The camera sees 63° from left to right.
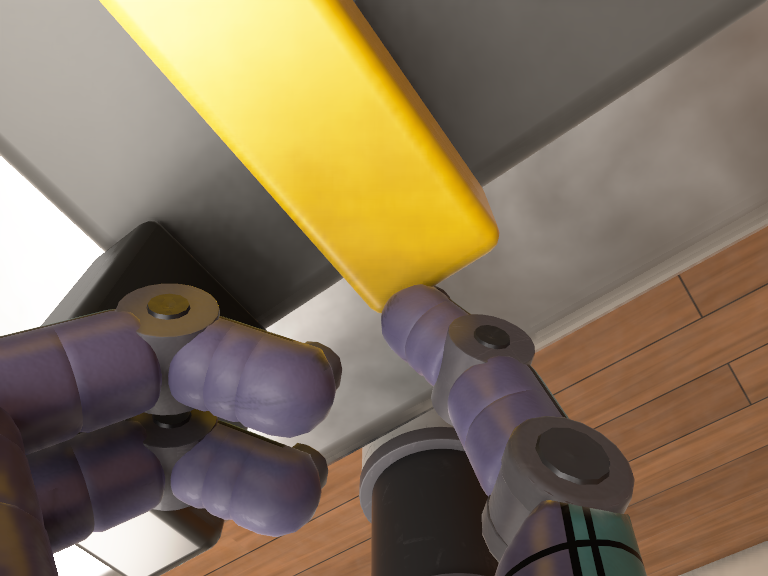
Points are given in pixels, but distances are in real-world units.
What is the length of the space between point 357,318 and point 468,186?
0.14 meters

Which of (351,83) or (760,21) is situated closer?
(351,83)

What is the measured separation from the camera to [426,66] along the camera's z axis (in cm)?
12.0

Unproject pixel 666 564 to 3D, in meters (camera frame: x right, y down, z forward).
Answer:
(0.736, 0.721, 1.627)

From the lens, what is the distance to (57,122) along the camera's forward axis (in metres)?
0.12

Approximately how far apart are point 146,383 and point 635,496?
1.64m

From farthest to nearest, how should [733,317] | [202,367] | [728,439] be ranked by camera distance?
[728,439], [733,317], [202,367]

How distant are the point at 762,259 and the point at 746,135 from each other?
1.15m

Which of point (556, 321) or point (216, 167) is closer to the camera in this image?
point (216, 167)

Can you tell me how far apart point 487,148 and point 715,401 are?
1426mm

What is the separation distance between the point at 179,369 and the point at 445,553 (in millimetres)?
467

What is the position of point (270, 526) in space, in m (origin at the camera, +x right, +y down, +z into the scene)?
(-0.013, 0.027, 0.070)

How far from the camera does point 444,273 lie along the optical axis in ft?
0.31

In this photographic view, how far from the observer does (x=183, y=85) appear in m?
0.08

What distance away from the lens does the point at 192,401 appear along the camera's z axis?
0.215ft

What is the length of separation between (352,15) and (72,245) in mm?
160

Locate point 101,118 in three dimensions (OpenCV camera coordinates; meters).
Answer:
(-0.056, -0.034, 0.124)

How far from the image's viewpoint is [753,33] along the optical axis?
17.4 cm

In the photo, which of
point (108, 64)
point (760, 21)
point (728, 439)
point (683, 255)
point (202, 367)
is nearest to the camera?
point (202, 367)

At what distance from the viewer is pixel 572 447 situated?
0.07 metres

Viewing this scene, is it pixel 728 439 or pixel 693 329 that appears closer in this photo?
pixel 693 329

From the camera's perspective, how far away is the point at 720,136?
0.19 metres

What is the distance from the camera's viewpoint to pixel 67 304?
11.3 centimetres
